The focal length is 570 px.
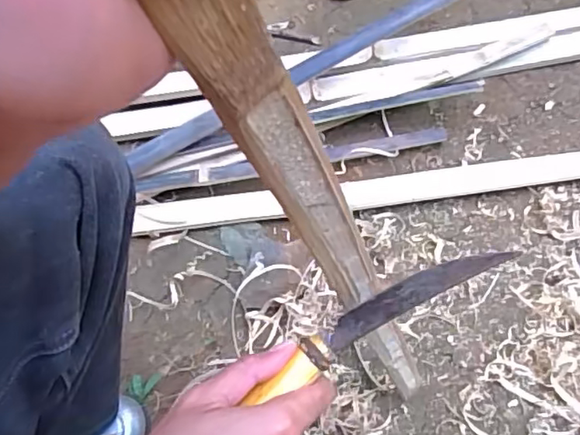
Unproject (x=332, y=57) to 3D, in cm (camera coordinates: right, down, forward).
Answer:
(6.5, -21.8, 79.5)

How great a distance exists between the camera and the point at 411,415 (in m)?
0.59

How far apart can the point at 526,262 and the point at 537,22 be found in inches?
16.07

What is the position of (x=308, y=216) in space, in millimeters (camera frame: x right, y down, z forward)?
(9, 0, 231)

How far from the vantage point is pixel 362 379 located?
62.4 centimetres

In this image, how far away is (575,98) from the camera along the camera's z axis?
2.623 ft

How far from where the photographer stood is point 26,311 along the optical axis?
0.34 metres

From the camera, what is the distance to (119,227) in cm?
37.6

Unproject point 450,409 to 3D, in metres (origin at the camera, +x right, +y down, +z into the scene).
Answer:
(0.177, 0.211, 0.589)

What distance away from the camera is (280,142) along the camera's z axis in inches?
7.47

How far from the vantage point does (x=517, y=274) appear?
2.161ft

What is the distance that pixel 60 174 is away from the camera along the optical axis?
0.32 m

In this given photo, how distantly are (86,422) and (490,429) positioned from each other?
1.331 ft

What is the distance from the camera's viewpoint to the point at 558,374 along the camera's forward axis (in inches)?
22.87

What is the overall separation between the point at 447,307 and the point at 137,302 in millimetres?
368

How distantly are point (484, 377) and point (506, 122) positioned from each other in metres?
0.38

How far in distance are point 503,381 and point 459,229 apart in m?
0.20

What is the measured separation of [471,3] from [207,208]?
0.54 meters
